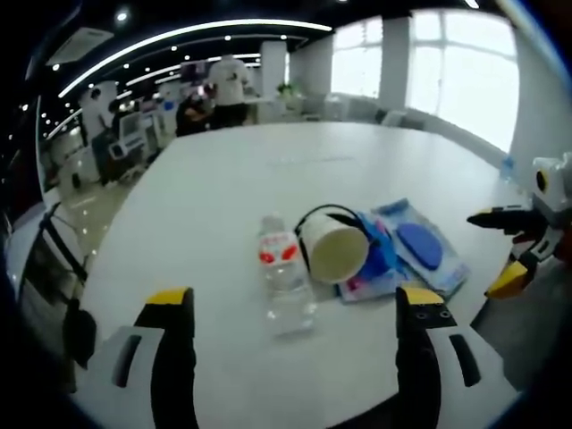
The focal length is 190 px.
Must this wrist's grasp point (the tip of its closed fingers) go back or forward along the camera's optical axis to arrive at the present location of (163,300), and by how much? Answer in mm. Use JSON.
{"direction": "back", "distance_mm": 53}

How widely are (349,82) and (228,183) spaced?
13.481 ft

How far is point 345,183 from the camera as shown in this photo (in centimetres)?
45.5

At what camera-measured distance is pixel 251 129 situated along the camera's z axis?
935mm

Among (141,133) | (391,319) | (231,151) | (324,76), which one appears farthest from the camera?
(324,76)

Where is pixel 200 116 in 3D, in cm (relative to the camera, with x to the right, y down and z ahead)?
(-118.0, -118.3, 199.2)

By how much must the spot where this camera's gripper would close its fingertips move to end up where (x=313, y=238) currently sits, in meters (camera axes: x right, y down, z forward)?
(0.024, -0.020, 0.077)

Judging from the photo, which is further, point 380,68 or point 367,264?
point 380,68

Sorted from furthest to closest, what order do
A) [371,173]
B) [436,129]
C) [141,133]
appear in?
1. [141,133]
2. [436,129]
3. [371,173]

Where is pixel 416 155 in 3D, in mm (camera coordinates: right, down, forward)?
(565, -247, 712)

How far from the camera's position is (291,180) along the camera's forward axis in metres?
0.456

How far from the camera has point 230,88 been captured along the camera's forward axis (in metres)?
2.058

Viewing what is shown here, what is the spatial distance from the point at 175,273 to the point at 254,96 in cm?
589.1

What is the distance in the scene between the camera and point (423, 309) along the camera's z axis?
6.7cm

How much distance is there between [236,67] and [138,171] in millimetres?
2130

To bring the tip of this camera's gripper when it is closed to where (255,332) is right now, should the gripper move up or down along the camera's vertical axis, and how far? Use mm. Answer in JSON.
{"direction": "down", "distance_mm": 88}

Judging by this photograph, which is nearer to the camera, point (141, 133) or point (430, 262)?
point (430, 262)

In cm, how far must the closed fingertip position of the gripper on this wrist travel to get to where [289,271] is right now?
6.8

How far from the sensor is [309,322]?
0.190 metres

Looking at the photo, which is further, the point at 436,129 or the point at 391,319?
the point at 436,129

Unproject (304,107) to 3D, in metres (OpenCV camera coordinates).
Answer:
(0.184, -1.757, 2.932)

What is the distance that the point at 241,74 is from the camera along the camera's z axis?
2.025m

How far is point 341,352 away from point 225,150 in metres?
0.688

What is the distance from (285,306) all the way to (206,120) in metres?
2.473

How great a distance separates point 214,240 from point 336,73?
475.2 cm

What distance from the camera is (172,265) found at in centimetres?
24.1

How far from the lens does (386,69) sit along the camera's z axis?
2.230 meters
